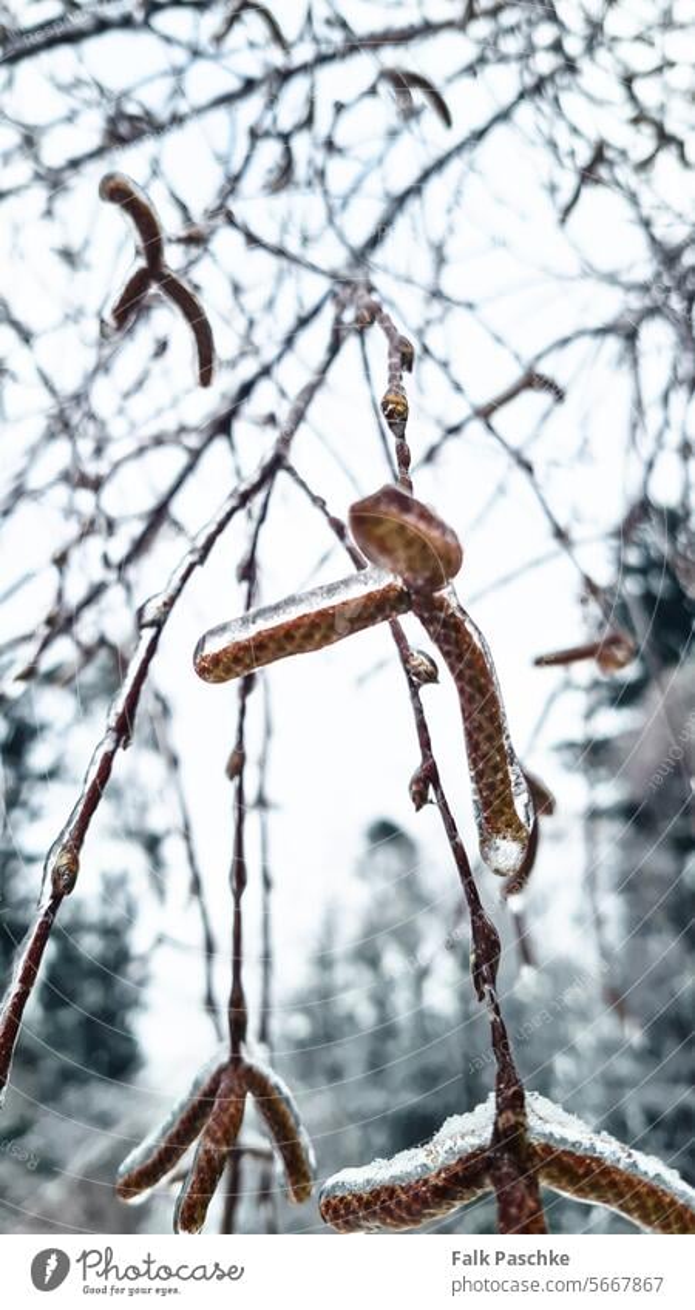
Question: Which one is farther, camera-wise: the brown catkin at (212, 1153) or the spot at (354, 596)?
Answer: brown catkin at (212, 1153)

Question: Find the distance between the icy seed pod at (482, 733) and the camera. Measure in centimeters. Roughly is fine.
Answer: 16

Question: If I drew a straight line from the icy seed pod at (482, 733) to the spot at (354, 596), how long would it be, in centimeters? Roughly is fine.
Answer: 2

